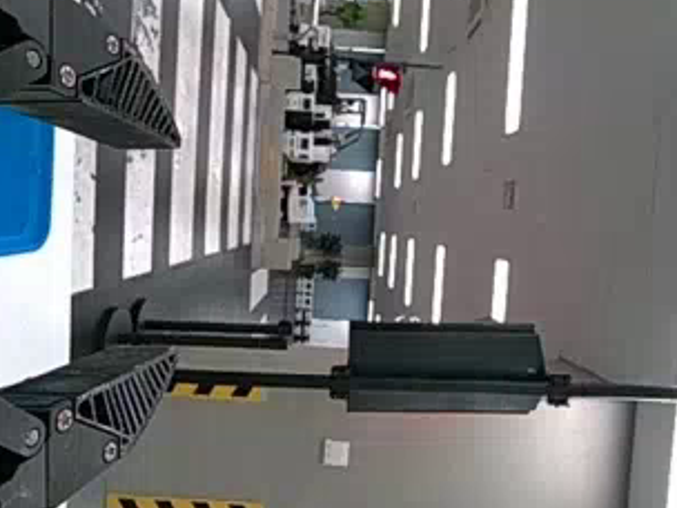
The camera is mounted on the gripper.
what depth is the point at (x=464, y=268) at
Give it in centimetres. 554.7 cm
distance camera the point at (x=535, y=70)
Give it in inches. 154.4 in
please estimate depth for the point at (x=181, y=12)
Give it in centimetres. 313.5 cm
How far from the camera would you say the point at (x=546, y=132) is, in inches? 143.7 in
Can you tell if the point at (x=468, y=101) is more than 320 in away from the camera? no
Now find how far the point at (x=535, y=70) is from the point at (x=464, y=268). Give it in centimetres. 234.7 cm
